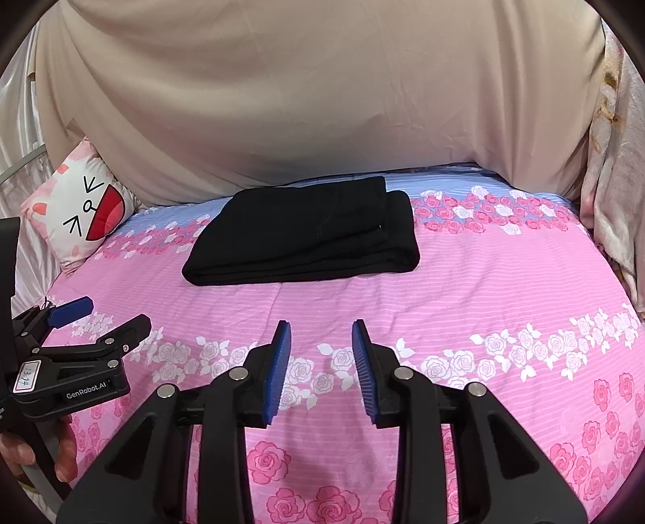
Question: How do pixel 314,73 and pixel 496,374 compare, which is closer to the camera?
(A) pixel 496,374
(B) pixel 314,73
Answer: (A) pixel 496,374

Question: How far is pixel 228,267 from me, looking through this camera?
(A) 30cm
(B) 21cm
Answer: (A) 30cm

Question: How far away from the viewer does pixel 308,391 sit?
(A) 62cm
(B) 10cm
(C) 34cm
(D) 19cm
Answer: (D) 19cm

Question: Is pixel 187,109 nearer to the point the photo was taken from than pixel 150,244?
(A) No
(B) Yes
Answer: (B) Yes

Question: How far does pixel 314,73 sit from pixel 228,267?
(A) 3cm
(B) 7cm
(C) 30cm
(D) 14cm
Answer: (C) 30cm

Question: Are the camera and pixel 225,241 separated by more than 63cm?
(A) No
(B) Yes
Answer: (A) No

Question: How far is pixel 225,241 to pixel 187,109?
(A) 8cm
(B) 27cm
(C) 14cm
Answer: (B) 27cm

